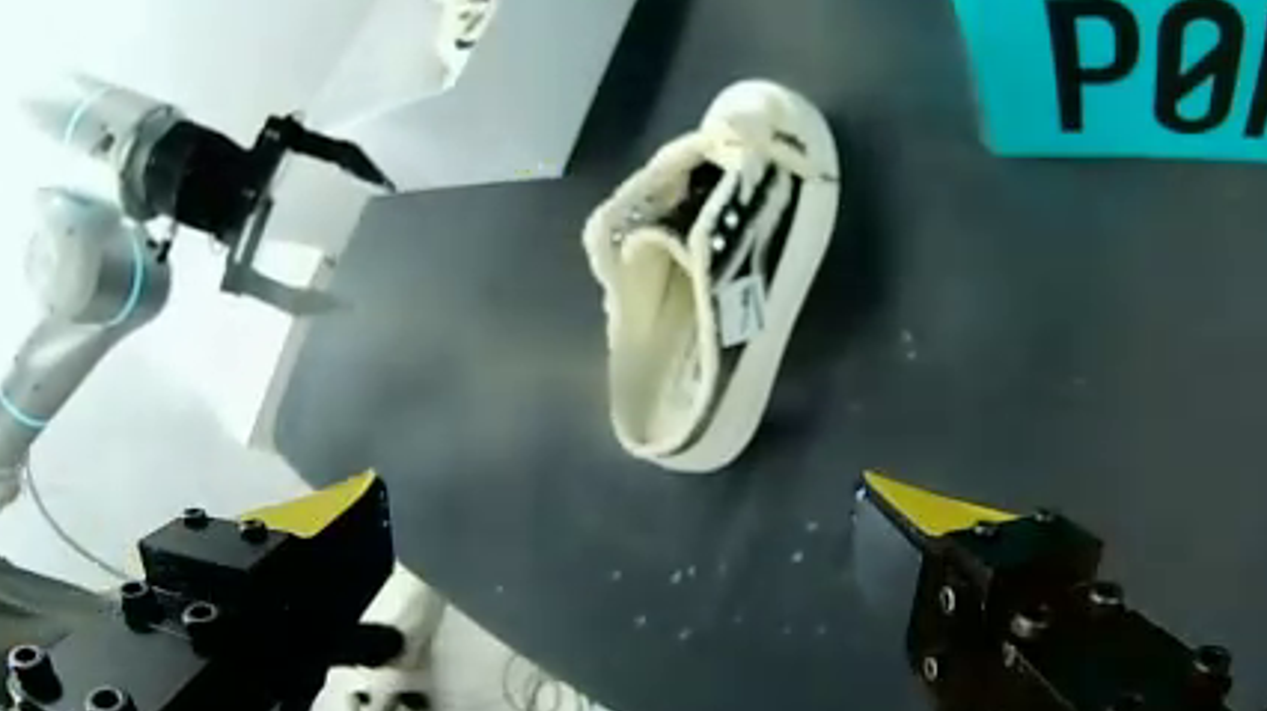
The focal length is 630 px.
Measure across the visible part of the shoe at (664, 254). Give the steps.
Real size ≈ 13.6 cm
Edges: (586, 225), (800, 305)
Apparent size = √((800 - 586)² + (305 - 225)²) = 228 px
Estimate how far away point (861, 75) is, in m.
0.421
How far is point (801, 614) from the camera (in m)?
0.289
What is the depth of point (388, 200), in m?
0.785
